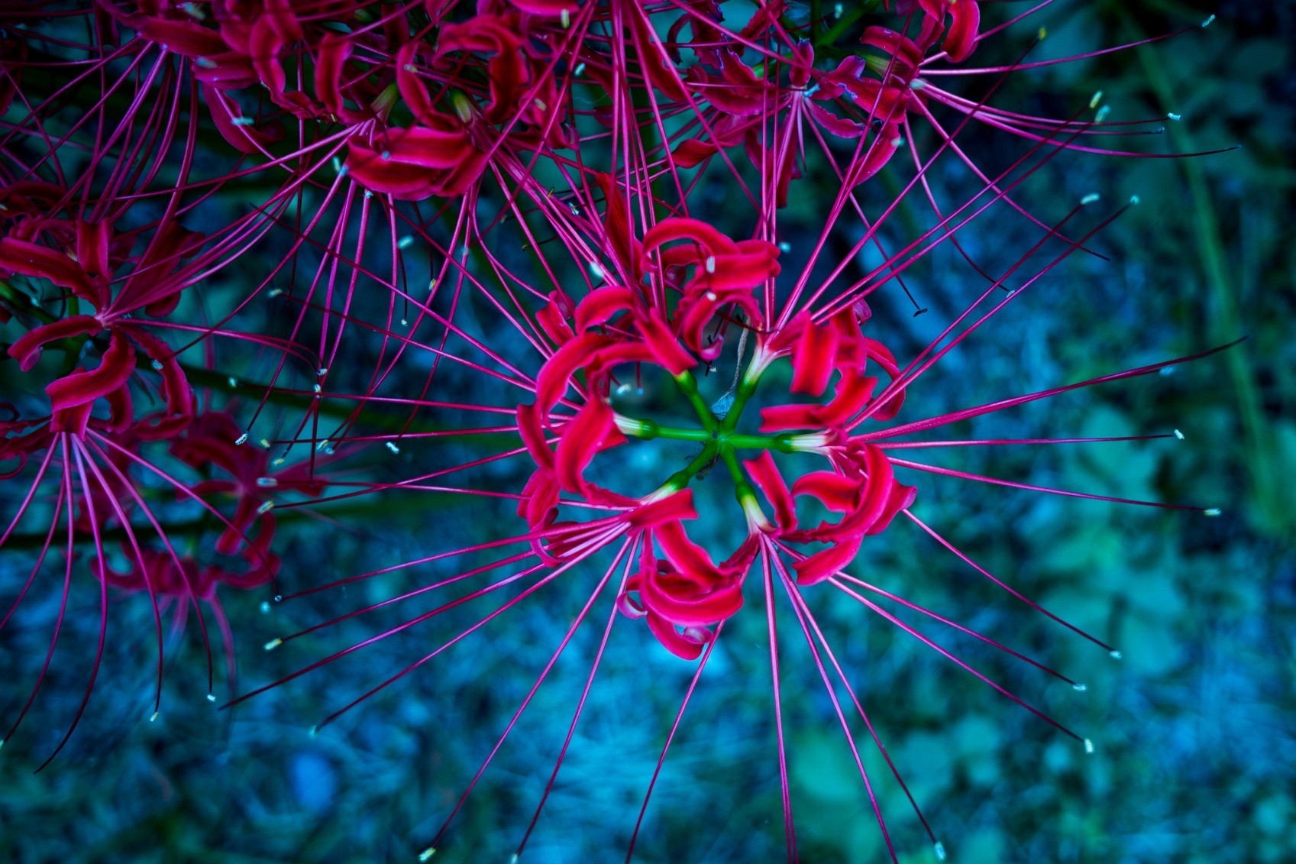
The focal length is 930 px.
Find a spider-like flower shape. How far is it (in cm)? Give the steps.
Position in the image: (782, 430)
Endpoints: (597, 289), (822, 580)
Size in the image = sqrt((822 - 597)^2 + (580 - 289)^2) = 368 px
Real size: about 8.2 cm
Depth = focal length * real size / size in the image = 930 * 8.2 / 368 = 20.7 cm
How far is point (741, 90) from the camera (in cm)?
23.8
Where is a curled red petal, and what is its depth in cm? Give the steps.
Position in the image: (583, 441)
Endpoints: (562, 486), (602, 399)
Size in the image = sqrt((602 - 562)^2 + (486 - 399)^2) = 96 px
Real size: about 2.0 cm
Depth = focal length * real size / size in the image = 930 * 2.0 / 96 = 19.4 cm
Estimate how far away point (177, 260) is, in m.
0.240
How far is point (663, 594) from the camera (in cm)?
20.4
